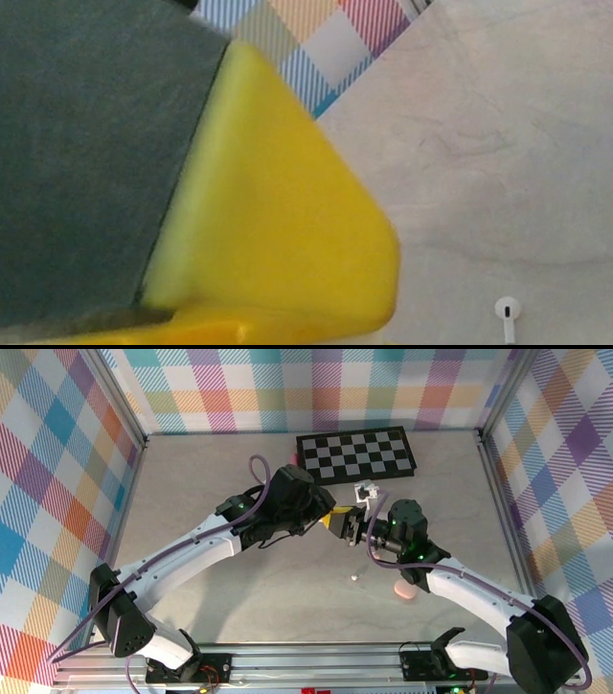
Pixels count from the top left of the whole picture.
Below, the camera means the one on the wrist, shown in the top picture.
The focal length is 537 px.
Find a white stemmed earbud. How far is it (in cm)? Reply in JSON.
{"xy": [505, 318], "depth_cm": 34.7}
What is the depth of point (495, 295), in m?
0.373
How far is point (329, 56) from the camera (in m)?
0.805
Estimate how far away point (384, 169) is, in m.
0.563
